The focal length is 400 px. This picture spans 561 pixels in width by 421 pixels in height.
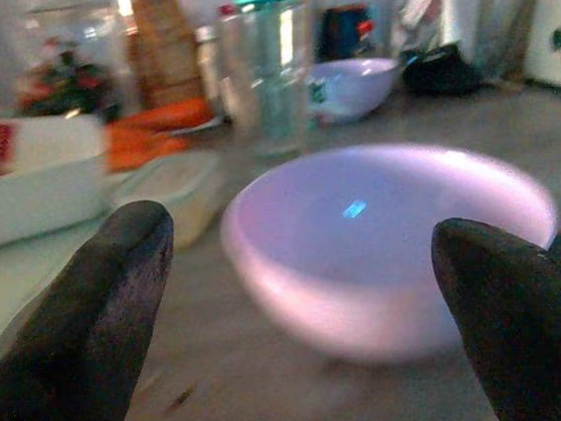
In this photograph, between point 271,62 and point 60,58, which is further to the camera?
point 60,58

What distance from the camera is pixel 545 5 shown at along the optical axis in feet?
1.564

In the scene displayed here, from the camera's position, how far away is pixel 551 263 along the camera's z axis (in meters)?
0.071

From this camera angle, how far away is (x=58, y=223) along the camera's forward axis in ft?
0.926

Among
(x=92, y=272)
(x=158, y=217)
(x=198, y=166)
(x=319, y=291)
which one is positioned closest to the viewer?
(x=92, y=272)

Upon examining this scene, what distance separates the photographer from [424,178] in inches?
8.63

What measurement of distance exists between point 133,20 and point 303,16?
1.081 ft

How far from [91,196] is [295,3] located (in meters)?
0.222

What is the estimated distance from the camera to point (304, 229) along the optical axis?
0.221 meters

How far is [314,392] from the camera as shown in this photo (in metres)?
0.170

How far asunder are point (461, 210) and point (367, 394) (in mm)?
101

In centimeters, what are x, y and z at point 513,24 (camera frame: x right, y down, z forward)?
(34.0, -27.2, 57.0)

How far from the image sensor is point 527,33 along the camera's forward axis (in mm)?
537

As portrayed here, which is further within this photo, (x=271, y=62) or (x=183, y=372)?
(x=271, y=62)

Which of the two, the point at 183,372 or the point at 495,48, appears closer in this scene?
the point at 183,372

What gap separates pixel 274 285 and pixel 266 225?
0.207ft

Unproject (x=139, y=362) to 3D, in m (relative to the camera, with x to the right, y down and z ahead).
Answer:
(-0.028, 0.030, 0.080)

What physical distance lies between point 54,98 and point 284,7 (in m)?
0.359

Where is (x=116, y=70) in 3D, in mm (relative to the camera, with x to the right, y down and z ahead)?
(-246, -209, 588)

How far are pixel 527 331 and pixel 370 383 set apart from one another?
0.380 feet

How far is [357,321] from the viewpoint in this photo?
0.134 metres

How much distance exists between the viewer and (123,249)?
0.073 m

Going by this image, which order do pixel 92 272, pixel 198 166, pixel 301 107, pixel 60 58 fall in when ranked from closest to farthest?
1. pixel 92 272
2. pixel 198 166
3. pixel 301 107
4. pixel 60 58
